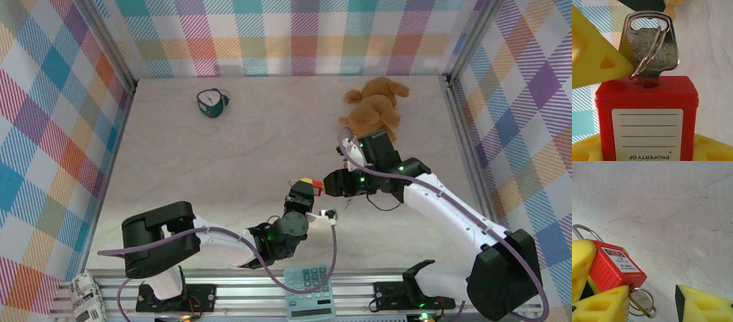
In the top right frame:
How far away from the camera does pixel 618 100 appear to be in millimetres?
62

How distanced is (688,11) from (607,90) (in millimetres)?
335

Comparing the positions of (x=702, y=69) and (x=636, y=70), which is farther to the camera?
(x=702, y=69)

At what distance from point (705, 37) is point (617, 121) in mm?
271

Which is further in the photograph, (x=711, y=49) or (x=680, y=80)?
(x=711, y=49)

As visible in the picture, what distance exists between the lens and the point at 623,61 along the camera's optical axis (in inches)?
2.43

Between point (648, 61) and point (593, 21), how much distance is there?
584 millimetres

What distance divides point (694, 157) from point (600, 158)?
0.117ft

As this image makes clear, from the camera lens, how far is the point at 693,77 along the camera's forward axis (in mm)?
364

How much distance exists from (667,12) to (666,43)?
30.3 centimetres

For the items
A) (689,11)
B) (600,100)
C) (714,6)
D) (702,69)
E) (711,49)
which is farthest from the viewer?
(689,11)

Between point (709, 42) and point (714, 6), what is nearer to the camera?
point (714, 6)

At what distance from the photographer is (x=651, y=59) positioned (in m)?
0.064

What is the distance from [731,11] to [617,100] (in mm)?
224

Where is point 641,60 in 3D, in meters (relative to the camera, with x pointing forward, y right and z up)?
(0.065, -0.004, 0.008)

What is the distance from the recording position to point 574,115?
603mm

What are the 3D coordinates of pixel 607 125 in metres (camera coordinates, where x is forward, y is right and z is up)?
(0.066, -0.017, -0.017)

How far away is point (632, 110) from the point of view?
2.49 inches

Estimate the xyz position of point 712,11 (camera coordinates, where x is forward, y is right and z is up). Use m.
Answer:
(0.272, 0.092, 0.106)

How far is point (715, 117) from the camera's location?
292 millimetres

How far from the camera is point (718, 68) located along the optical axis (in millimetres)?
271

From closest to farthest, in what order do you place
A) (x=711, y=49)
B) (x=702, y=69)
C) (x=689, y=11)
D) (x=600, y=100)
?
1. (x=600, y=100)
2. (x=711, y=49)
3. (x=702, y=69)
4. (x=689, y=11)

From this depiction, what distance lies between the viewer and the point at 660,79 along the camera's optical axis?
7.7cm
